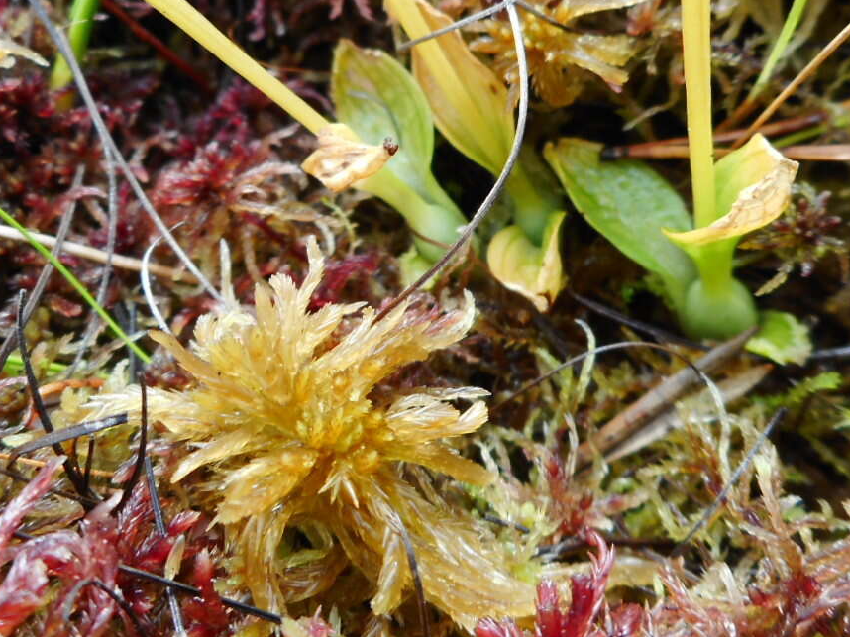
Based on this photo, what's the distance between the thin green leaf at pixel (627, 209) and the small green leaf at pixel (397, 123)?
Roughly 1.5 cm.

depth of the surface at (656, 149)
Roughly 6.4 cm.

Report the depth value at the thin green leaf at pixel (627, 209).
Roughly 6.2 cm.

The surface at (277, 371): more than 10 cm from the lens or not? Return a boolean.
False

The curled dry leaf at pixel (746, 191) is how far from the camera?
Roughly 4.8 cm.

